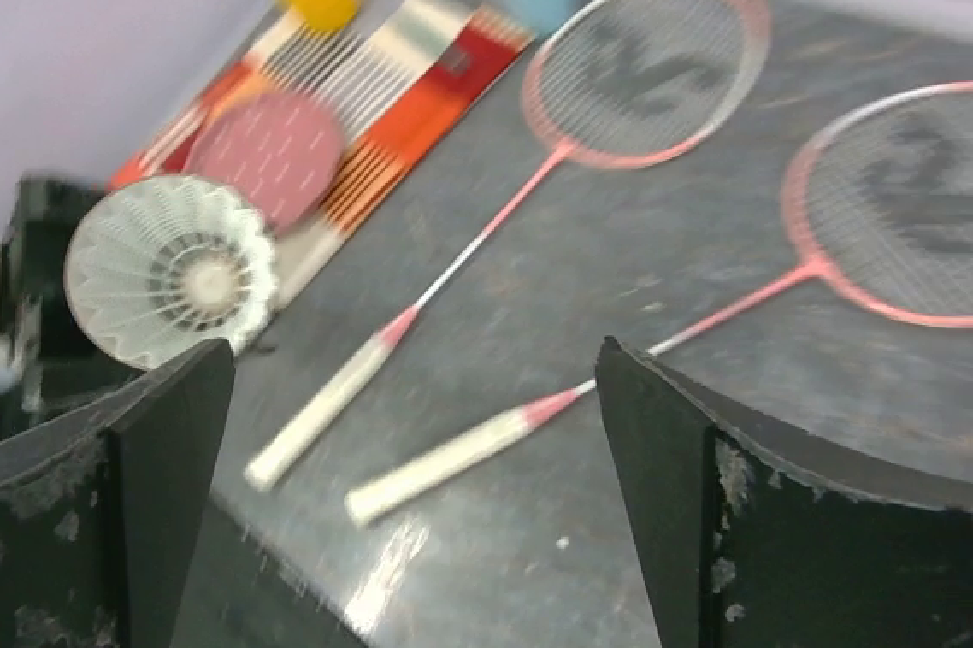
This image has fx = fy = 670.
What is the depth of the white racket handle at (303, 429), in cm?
58.5
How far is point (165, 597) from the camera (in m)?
0.11
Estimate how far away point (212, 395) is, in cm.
13.7
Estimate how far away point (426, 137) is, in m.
0.70
